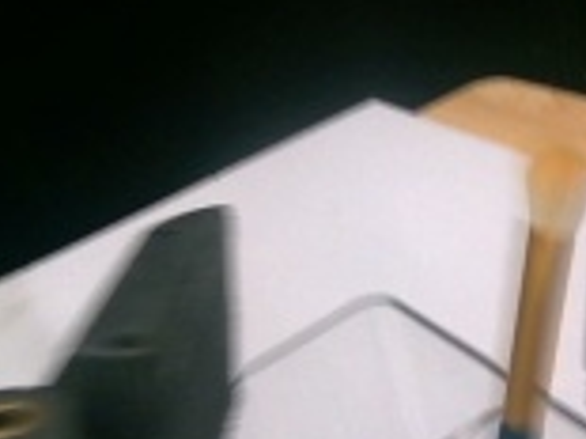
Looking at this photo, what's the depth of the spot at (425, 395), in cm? roughly 17.6 cm
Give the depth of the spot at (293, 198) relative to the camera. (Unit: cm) roughly 47.1 cm
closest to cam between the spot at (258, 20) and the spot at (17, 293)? the spot at (17, 293)
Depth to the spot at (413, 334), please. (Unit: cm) roughly 17.5 cm
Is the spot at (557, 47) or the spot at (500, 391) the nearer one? the spot at (500, 391)
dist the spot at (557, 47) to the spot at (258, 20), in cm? roughly 60.5 cm
